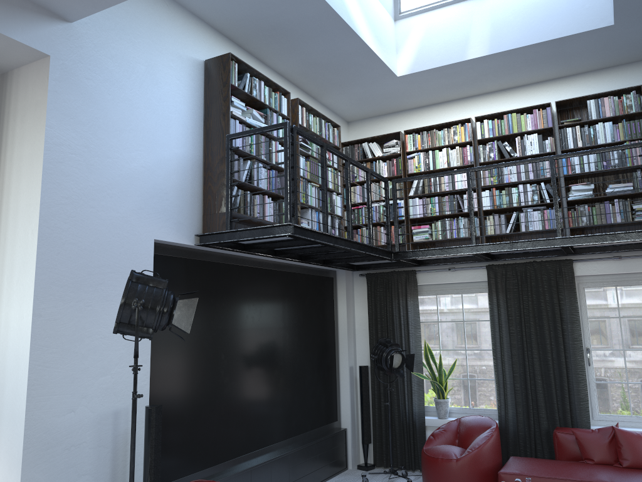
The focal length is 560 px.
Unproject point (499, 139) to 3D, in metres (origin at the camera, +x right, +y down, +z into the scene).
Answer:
(2.13, -0.94, 6.62)

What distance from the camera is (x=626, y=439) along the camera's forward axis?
5.19 m

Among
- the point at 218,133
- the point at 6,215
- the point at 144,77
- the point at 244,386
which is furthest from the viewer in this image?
the point at 244,386

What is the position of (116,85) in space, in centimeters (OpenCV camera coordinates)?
(-152, -99, 413)

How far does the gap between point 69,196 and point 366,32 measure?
134 inches

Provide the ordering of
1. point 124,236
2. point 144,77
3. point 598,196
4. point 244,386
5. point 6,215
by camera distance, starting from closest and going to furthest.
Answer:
point 6,215
point 124,236
point 144,77
point 244,386
point 598,196

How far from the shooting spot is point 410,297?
690cm

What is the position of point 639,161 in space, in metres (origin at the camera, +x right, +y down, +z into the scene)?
(3.32, -0.59, 5.79)

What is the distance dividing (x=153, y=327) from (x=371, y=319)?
4.29 m

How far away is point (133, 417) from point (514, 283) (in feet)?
15.1

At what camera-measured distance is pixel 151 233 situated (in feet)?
14.0

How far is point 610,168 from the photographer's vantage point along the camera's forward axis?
591cm

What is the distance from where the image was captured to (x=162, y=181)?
4443 millimetres

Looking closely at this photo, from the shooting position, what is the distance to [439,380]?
6.61m

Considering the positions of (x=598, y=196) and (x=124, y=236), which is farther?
(x=598, y=196)

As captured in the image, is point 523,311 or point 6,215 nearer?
point 6,215

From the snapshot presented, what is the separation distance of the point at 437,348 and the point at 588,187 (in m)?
2.59

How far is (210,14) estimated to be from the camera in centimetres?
503

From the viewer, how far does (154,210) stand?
14.2 feet

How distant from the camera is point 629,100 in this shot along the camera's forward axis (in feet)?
19.5

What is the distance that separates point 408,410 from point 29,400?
15.0 ft

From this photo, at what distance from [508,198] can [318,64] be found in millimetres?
2634

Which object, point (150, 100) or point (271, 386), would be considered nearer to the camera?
point (150, 100)
